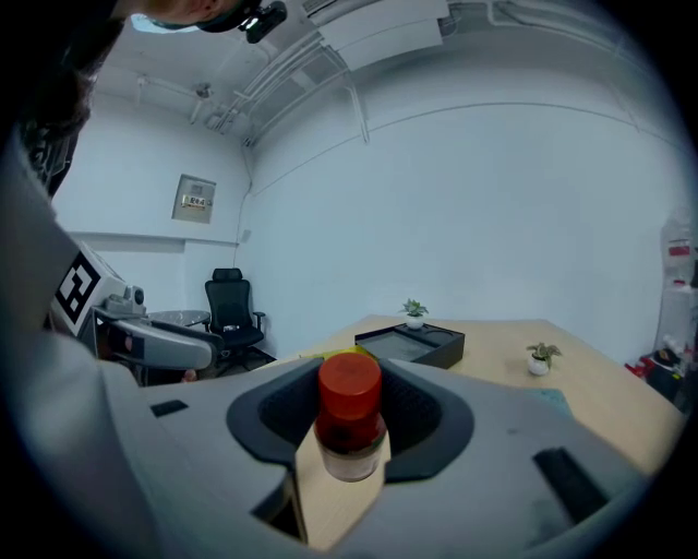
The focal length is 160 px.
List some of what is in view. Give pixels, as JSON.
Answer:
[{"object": "red cap", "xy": [350, 385]}]

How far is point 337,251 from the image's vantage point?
4.005ft

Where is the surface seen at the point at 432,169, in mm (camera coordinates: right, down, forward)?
(511, -657, 854)

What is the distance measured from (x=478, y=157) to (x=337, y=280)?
1243mm

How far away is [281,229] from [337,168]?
805 mm

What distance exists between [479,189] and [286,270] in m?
1.63

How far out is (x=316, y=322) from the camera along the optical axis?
134.2 centimetres

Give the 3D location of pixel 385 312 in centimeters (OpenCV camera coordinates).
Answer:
(23.0, 24.0, 103.5)

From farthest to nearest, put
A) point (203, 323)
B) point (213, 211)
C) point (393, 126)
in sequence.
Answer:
point (213, 211), point (203, 323), point (393, 126)

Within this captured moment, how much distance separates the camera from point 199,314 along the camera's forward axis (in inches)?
42.78

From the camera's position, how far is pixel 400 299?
98.6 cm

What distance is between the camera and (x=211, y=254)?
1644mm

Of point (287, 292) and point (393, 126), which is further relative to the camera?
point (287, 292)

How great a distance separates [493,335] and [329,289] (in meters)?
1.05

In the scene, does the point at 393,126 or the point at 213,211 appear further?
the point at 213,211

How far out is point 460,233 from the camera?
798 mm

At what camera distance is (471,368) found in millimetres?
349

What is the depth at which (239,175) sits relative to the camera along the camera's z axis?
1.86 meters
